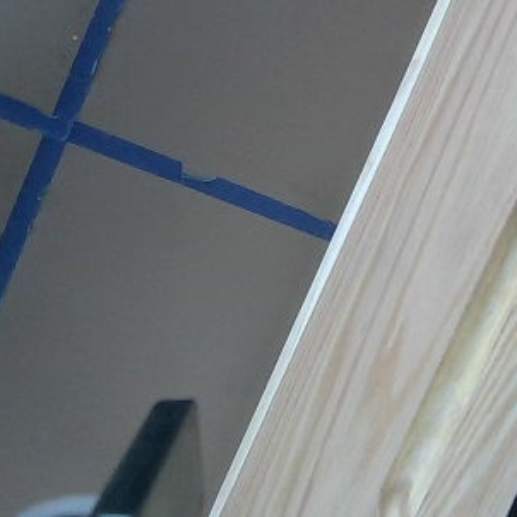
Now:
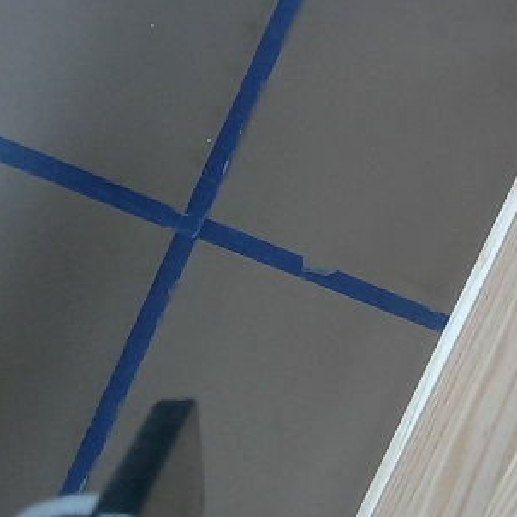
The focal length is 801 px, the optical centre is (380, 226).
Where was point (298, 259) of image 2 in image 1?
[177, 165]
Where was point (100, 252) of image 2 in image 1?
out of view
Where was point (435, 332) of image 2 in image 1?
[323, 241]
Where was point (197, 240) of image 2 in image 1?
[67, 144]
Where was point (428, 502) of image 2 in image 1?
[312, 401]
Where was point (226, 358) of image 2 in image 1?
[105, 268]
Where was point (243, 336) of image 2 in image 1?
[122, 244]
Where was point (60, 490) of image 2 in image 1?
out of view
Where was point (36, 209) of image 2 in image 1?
out of view
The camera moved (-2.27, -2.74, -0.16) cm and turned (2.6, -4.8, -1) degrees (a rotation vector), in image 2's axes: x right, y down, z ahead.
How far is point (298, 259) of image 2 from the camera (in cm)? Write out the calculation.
Match in image 1: (177, 165)
Lens distortion: small
With the camera's turn undone = (177, 165) rotated by (-2.6, 4.8, 1) degrees = (248, 199)
Disparity in y = 199 − 259 = -60 px
Pixels from centre = 199 − 226 = -27 px
Depth = (focal length × move down − pixels from centre × move ahead) ÷ disparity = (801 × (-2.74) − (-27) × (-0.16)) ÷ (-60) = (-2194.74 − 4.32) ÷ (-60) = -2199.06 ÷ (-60) = 36.7 cm
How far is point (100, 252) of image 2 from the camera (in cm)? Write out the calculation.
Match in image 1: out of view, so can't triangulate
Depth by eye ≈ 34.6 cm
